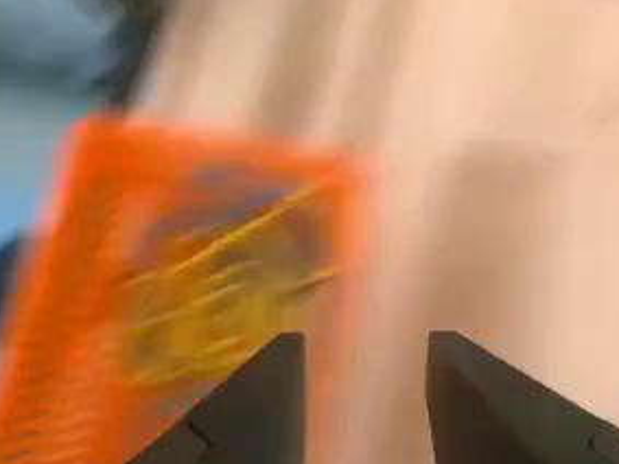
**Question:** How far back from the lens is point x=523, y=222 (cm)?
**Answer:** 25.6 centimetres.

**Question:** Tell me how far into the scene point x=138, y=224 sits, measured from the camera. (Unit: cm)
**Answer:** 28.7 centimetres.

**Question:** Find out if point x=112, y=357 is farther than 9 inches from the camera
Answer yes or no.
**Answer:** Yes.

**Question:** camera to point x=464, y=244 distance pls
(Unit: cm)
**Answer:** 26.0 centimetres.

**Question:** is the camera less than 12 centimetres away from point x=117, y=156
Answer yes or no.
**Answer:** No.

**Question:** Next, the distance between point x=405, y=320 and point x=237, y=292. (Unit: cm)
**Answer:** 6.4 centimetres.

